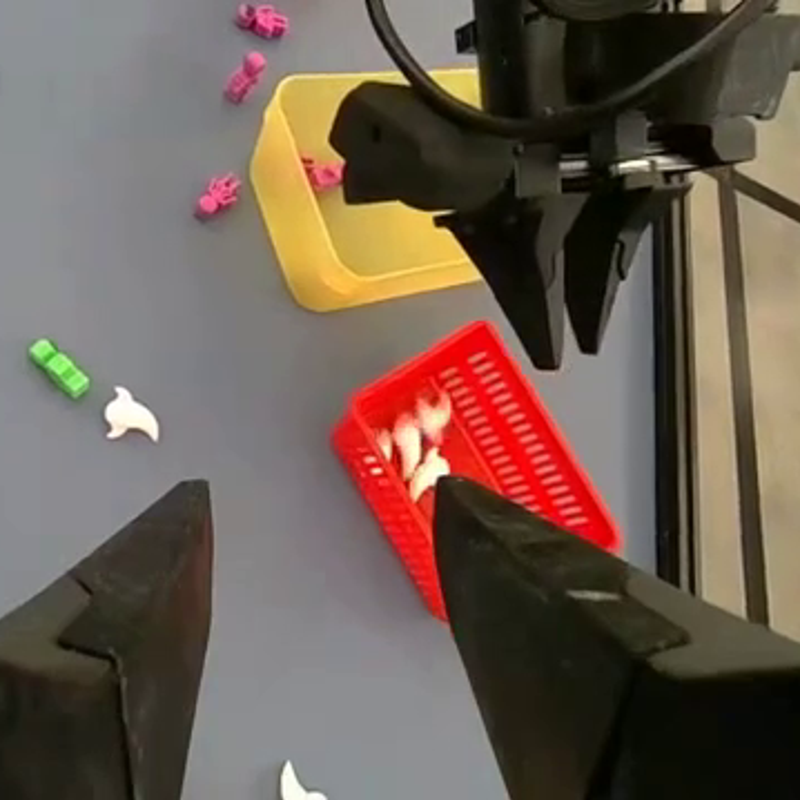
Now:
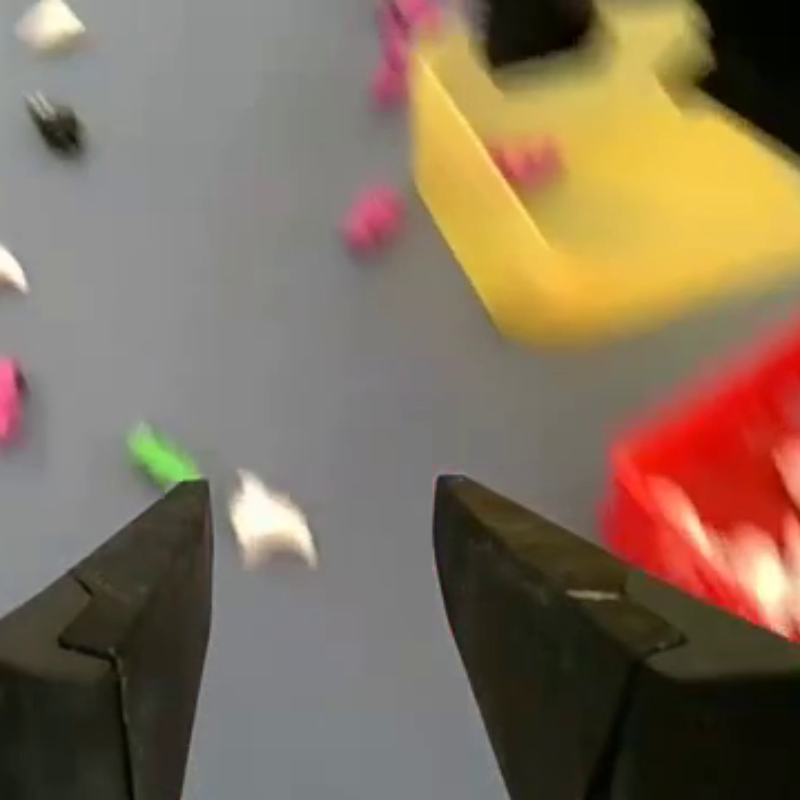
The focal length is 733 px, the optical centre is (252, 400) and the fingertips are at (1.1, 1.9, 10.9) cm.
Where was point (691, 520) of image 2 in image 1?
[386, 446]
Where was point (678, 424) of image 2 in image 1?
[385, 386]
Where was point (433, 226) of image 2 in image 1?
[258, 210]
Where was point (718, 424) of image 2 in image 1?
[405, 387]
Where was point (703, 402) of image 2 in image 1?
[400, 373]
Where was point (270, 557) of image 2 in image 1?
[125, 431]
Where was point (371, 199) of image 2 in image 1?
[218, 180]
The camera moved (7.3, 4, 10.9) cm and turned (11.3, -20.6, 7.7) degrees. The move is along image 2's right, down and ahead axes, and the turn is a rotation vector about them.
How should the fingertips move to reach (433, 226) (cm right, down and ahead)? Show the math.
In image 1: (258, 210)
Lens distortion: small
With the camera's turn undone = (258, 210) rotated by (-11.3, 20.6, -7.7) degrees = (512, 335)
Disparity in y = 335 − 226 = 109 px
Pixels from centre = 335 − 400 = -65 px
Depth = (focal length × move down − pixels from centre × move ahead) ÷ disparity = (733 × 4 − (-65) × 10.9) ÷ 109 = (2932 − (-708.5)) ÷ 109 = 3640.5 ÷ 109 = 33.4 cm
Right of the camera = (x − centre x) × depth ÷ focal length = (433 − 252) × 33.4 ÷ 733 = 8.2 cm
Down from the camera = (y − centre y) × depth ÷ focal length = (226 − 400) × 33.4 ÷ 733 = -7.9 cm
Offset = (right, down, depth) − fingertips = (8.2, -7.9, 33.4) − (1.1, 1.9, 10.9) = (7.1, -9.8, 22.5) cm
Would the fingertips close on that exact spot? no
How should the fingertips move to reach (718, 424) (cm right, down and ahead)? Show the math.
In image 1: (405, 387)
Lens distortion: small
With the camera's turn undone = (405, 387) rotated by (-11.3, 20.6, -7.7) degrees = (729, 500)
Disparity in y = 500 − 424 = 76 px
Pixels from centre = 500 − 400 = 100 px
Depth = (focal length × move down − pixels from centre × move ahead) ÷ disparity = (733 × 4 − 100 × 10.9) ÷ 76 = (2932 − 1090) ÷ 76 = 1842 ÷ 76 = 24.2 cm
Right of the camera ≈ 15.6 cm
Down from the camera ≈ 0.8 cm
Offset = (right, down, depth) − fingertips = (15.6, 0.8, 24.2) − (1.1, 1.9, 10.9) = (14.5, -1.1, 13.3) cm
Would the fingertips close on that exact spot? no
